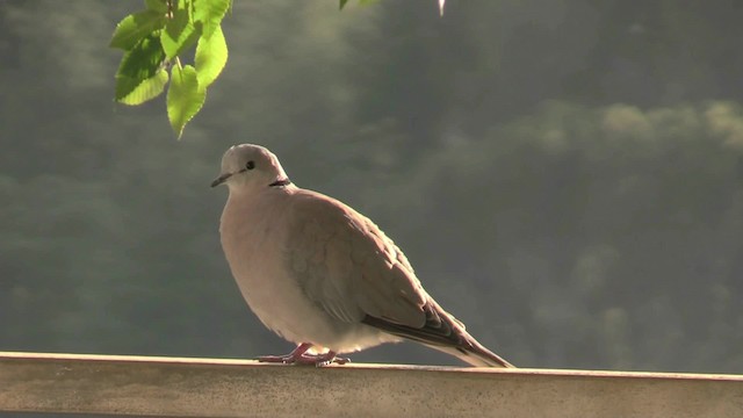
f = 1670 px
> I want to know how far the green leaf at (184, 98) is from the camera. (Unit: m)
approx. 1.16 metres
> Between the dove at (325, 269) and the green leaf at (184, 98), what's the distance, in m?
approx. 0.38 metres
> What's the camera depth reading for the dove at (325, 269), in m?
approx. 1.51 metres
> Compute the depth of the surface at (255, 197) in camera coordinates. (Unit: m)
approx. 1.51 metres
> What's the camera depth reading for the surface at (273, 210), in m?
approx. 1.50 metres
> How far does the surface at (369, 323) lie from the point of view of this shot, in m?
approx. 1.51 metres
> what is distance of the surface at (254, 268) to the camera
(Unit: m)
approx. 1.50 metres
